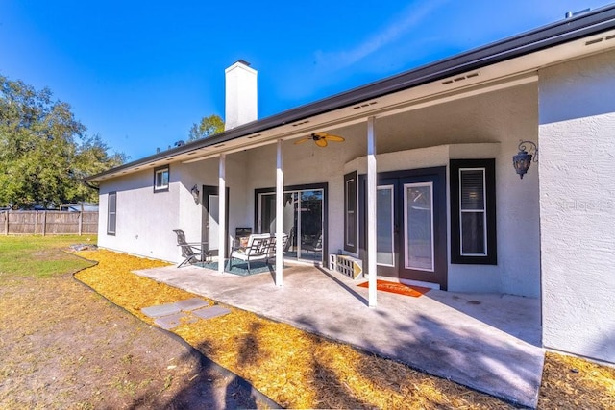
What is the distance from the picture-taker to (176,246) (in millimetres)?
8508

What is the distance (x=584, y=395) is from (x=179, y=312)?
4.71 meters

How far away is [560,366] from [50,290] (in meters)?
8.10

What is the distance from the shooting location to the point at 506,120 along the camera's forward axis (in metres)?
5.33

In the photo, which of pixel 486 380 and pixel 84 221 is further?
pixel 84 221

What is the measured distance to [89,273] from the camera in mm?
7473

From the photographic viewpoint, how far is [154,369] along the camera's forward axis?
9.39ft

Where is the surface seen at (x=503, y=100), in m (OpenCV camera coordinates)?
(3.61, -1.93, 5.34)

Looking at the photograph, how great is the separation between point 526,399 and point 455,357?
0.70 meters

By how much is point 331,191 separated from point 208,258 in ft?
14.1

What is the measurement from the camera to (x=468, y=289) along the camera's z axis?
5.36 m

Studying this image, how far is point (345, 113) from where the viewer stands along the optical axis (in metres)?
4.51

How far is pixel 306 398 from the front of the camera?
2.33m

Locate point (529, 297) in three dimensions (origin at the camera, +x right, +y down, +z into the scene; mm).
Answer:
(3834, 1590, 4988)

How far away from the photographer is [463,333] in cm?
345

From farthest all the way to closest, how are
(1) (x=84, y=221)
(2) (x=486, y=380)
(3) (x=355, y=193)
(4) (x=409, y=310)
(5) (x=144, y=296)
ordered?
(1) (x=84, y=221)
(3) (x=355, y=193)
(5) (x=144, y=296)
(4) (x=409, y=310)
(2) (x=486, y=380)

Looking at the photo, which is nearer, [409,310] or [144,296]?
[409,310]

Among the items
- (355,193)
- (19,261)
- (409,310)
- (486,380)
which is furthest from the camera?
(19,261)

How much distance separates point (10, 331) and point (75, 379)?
6.86ft

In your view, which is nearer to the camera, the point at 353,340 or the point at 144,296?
the point at 353,340

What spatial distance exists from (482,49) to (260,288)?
4993mm

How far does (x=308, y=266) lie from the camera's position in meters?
8.11

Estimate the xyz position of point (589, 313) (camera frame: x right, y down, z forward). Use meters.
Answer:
(2.69, 1.03, 2.76)
